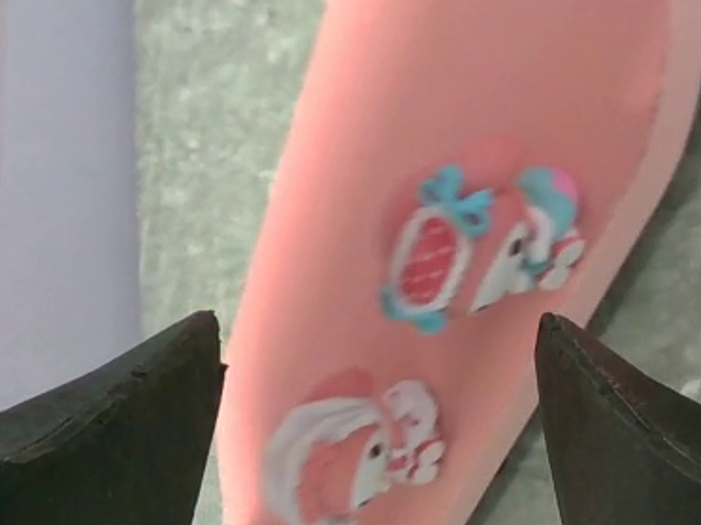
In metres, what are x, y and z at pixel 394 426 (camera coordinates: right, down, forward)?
(0.015, 0.056, 0.254)

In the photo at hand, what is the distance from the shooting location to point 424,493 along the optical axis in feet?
0.894

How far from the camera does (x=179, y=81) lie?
56.7 centimetres

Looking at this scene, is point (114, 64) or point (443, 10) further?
point (114, 64)

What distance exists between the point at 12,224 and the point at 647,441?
2.154 ft

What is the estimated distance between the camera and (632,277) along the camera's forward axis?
0.225 m

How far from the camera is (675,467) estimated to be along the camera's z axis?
0.073 metres

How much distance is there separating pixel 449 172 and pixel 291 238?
0.188 m

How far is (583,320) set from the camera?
221 millimetres

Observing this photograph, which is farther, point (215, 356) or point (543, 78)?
point (543, 78)

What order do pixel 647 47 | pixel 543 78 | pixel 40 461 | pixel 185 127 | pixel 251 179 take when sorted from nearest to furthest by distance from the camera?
pixel 40 461
pixel 647 47
pixel 543 78
pixel 251 179
pixel 185 127

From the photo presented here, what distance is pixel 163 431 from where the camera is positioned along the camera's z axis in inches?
4.60

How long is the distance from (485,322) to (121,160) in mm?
534

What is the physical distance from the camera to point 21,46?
65.7 centimetres

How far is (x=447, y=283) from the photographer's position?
0.181m

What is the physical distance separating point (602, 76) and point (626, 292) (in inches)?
2.74

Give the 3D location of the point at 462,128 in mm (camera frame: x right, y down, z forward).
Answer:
(38, -45, 249)

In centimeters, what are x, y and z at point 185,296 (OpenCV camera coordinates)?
(-12.4, 2.5, 57.2)

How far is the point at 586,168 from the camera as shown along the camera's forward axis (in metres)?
0.203

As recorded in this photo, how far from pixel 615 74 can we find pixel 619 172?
26 millimetres

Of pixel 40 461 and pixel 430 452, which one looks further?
pixel 430 452

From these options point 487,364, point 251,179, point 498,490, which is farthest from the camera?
point 251,179

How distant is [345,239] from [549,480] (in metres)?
0.126
